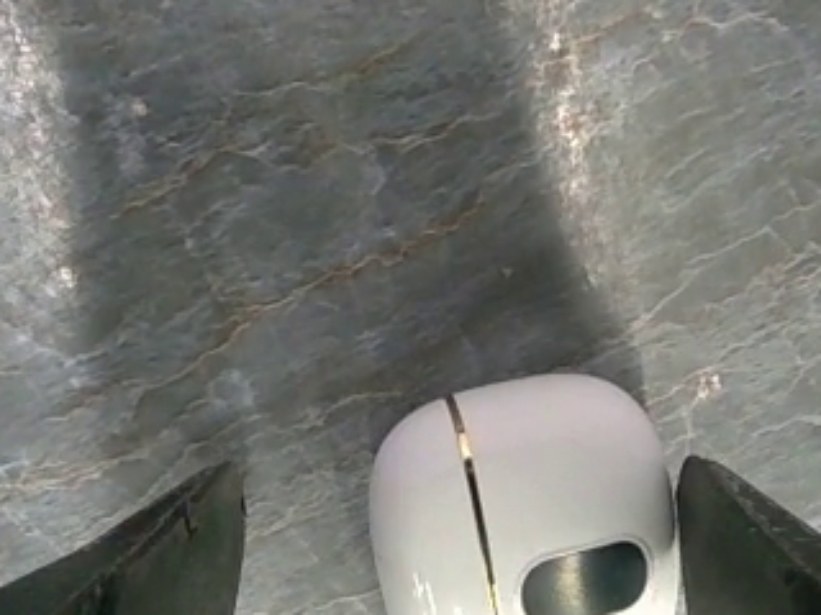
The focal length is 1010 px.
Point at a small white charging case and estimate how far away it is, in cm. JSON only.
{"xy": [522, 495], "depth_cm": 13.9}
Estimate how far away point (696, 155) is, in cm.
14.6
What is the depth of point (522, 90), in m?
0.14
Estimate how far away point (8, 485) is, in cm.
14.9
